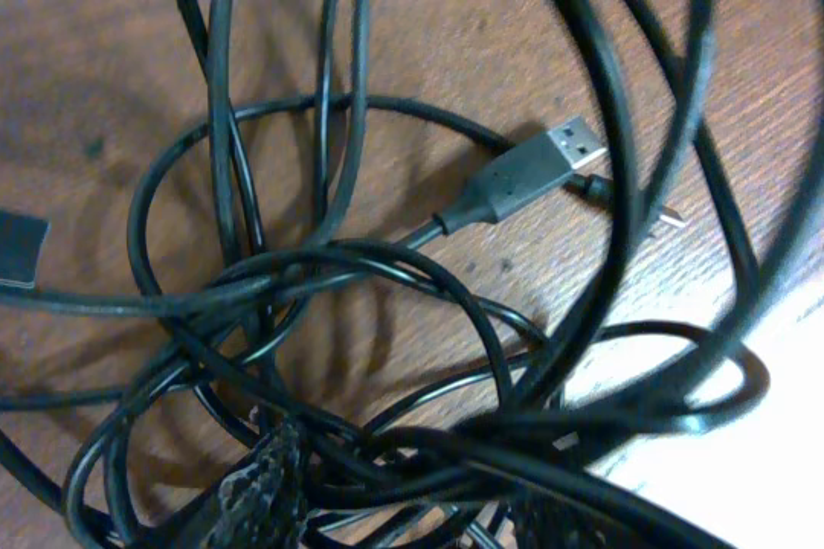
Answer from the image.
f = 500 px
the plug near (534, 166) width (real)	0.015 m
